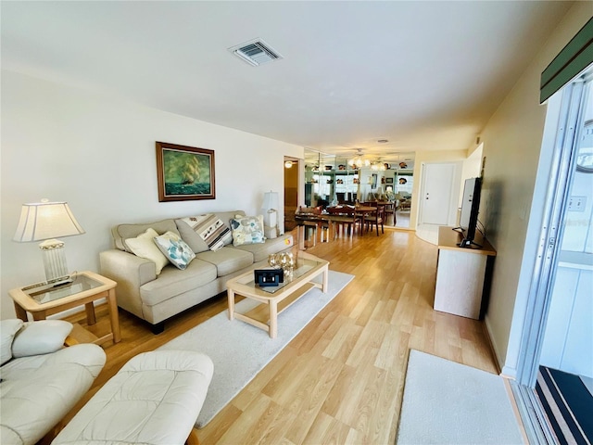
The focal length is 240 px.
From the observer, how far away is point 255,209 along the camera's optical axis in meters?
4.94

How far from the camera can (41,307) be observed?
171cm

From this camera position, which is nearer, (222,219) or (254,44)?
(254,44)

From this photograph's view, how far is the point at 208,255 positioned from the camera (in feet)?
9.86

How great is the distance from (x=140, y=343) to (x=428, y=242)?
5705 mm

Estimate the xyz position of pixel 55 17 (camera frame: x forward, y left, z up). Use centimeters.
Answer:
(141, 140, 119)

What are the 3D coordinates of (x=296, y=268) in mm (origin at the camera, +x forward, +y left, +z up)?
(2826, 5, -535)

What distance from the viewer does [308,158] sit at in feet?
26.6

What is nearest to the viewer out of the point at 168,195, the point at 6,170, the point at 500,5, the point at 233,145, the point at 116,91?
the point at 500,5

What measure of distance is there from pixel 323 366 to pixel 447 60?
2.52m

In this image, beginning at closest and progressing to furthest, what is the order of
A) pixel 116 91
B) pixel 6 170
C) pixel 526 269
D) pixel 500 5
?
pixel 500 5 < pixel 526 269 < pixel 6 170 < pixel 116 91

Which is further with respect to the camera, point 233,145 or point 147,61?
point 233,145

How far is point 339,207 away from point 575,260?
5.28 m

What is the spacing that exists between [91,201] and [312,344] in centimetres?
273

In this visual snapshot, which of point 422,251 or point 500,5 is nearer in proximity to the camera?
point 500,5

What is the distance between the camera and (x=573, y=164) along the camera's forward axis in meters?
1.43

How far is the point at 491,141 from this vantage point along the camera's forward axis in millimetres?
3246

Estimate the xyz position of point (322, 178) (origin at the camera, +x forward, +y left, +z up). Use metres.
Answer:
(9.28, -1.01, 1.69)

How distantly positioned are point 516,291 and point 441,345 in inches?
30.6

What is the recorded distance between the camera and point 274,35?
1540 mm

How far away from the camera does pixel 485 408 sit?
152 centimetres

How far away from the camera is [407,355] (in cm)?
199

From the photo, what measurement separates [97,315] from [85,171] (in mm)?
1515
